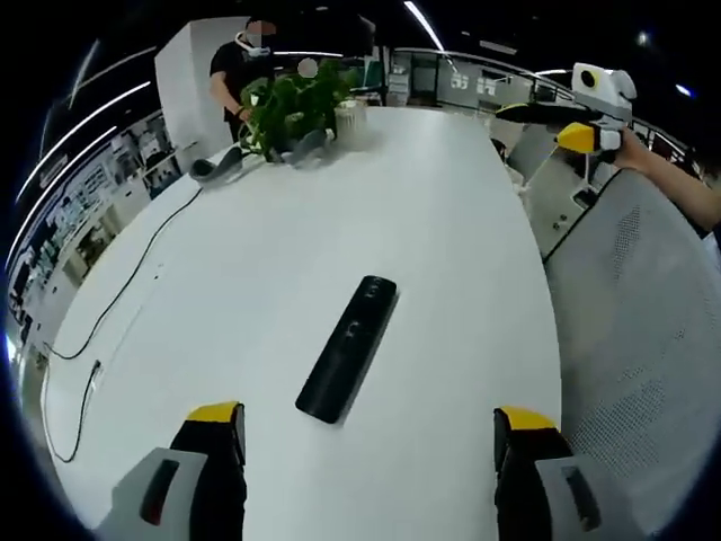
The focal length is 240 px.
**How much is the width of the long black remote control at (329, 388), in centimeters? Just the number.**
4.0

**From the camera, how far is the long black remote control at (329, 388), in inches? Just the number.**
7.3

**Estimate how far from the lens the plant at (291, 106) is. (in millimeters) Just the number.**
432

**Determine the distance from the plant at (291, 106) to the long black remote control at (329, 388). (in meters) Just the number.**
0.603

